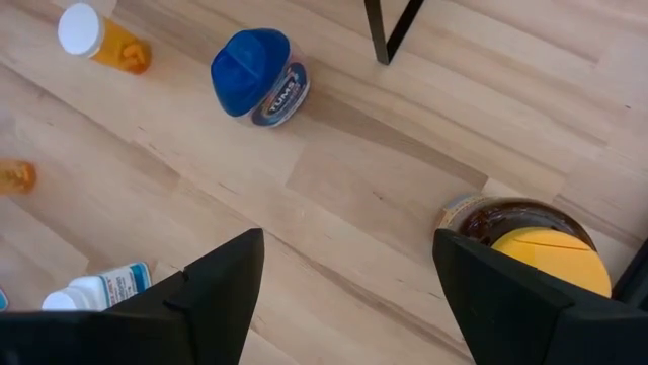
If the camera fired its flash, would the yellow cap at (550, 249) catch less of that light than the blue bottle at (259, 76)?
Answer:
no
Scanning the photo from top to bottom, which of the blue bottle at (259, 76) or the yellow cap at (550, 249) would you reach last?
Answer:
the yellow cap
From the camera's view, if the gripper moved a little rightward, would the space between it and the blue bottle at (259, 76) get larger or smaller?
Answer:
larger
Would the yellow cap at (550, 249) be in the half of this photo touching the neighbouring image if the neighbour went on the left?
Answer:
no
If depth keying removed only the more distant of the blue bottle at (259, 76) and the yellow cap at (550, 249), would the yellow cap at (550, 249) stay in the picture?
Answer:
yes
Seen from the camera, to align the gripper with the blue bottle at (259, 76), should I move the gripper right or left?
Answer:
left
